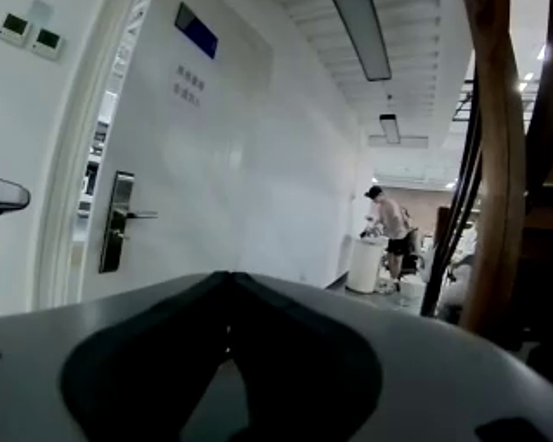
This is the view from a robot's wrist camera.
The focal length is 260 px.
(1) distance from camera to point x=305, y=248? Measure in m. Format: JSON
Solution: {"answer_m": 2.58}
(2) Let me check the distance from point x=170, y=221 to point x=68, y=262. Measure in m. Format: JSON
Solution: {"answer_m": 0.41}
(3) Need depth of point x=224, y=160 from the camera. Measure in m. Format: JSON
Solution: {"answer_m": 1.25}
(4) Check if point x=467, y=208 is closer to camera than point x=68, y=262. Format: JSON
Solution: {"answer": false}
(5) From the camera's viewpoint, is point x=170, y=221 closer in than point x=354, y=148? Format: JSON
Solution: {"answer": true}
(6) Estimate the distance between the camera and point x=264, y=35. Measure in m. Format: JSON
Solution: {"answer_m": 1.40}
